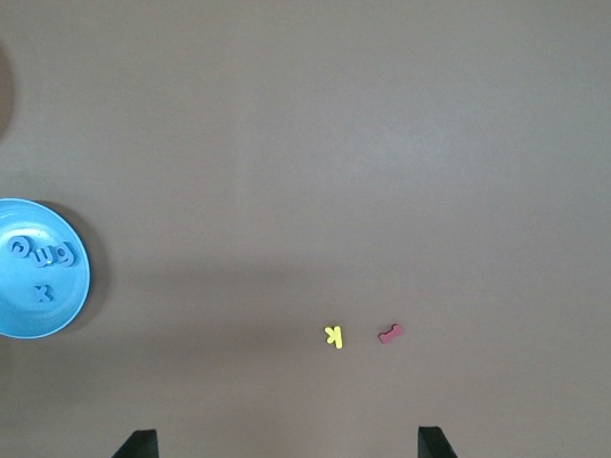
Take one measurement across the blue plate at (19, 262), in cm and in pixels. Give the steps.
Real size ≈ 19.6 cm
Edge pixels: (19, 199), (19, 337)
Size in the image = 337 - 199 = 138 px
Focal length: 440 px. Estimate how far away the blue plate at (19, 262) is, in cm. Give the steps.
Depth = focal length × real size / size in the image = 440 × 19.6 / 138 = 62.5 cm
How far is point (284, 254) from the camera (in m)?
0.627
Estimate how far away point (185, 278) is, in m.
0.635
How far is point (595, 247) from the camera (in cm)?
61.8
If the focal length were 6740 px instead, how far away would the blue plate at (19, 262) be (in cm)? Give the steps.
Depth = focal length × real size / size in the image = 6740 × 19.6 / 138 = 957.3 cm
